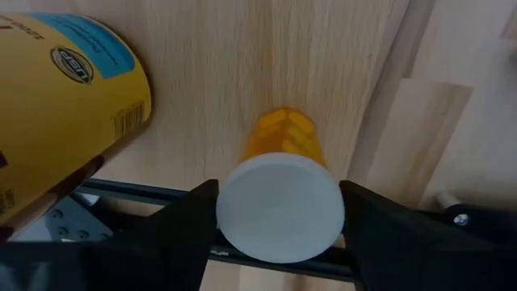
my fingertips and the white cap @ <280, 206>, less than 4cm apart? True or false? True.
